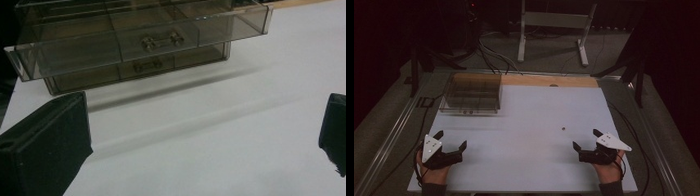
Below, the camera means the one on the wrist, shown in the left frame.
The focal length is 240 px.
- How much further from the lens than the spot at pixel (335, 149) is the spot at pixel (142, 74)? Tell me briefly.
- 0.229 metres farther.
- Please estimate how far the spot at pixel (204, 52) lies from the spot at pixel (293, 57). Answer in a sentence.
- That's roughly 0.133 metres.
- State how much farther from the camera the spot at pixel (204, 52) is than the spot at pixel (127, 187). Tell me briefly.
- Something like 0.128 metres.
